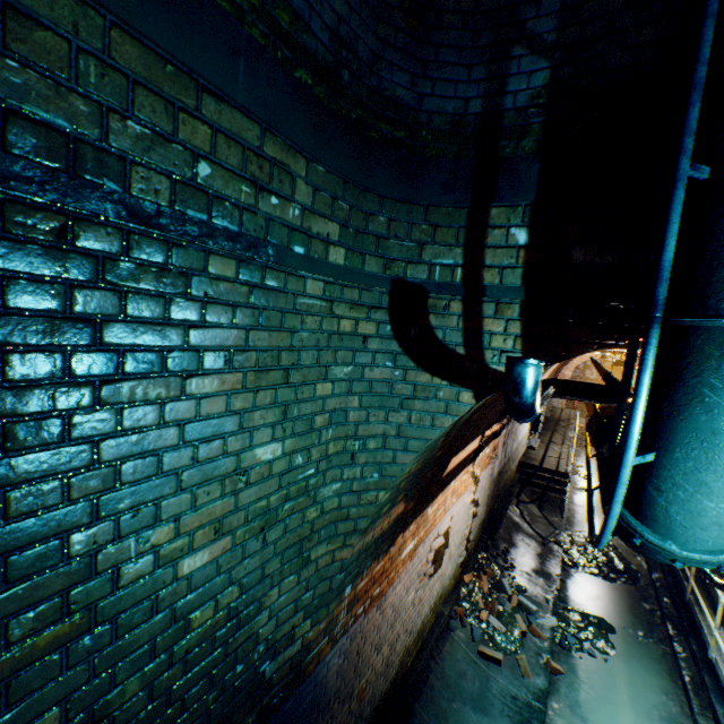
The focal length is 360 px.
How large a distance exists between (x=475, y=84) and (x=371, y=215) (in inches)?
38.8

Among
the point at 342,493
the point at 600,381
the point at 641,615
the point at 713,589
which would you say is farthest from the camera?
the point at 600,381

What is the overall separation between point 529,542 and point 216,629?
8.47 m

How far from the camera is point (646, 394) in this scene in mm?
1284

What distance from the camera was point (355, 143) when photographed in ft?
6.44

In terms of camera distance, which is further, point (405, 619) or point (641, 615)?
point (641, 615)

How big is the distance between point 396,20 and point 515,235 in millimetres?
1378

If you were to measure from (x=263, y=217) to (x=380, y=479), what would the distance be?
1.72m

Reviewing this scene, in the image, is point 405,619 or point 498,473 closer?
point 405,619

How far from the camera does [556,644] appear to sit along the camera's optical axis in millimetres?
5730

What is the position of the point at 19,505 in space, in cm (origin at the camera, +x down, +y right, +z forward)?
(39, -93, 99)

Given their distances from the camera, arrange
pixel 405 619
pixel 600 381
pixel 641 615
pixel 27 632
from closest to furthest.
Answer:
pixel 27 632 → pixel 405 619 → pixel 641 615 → pixel 600 381

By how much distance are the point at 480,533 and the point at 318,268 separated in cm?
719

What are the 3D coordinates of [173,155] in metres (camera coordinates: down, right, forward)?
(-0.69, -0.63, 1.21)

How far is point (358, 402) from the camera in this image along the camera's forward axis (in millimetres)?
2260

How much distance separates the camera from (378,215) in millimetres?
2156

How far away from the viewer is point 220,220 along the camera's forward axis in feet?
4.55

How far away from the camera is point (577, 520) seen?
9.91 m

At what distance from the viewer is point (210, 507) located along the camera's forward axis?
1.53 meters

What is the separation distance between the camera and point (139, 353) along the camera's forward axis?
1202mm

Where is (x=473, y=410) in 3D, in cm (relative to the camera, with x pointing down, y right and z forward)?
(37, 86, 280)

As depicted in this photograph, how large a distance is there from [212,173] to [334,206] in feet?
2.42

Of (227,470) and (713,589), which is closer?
(227,470)
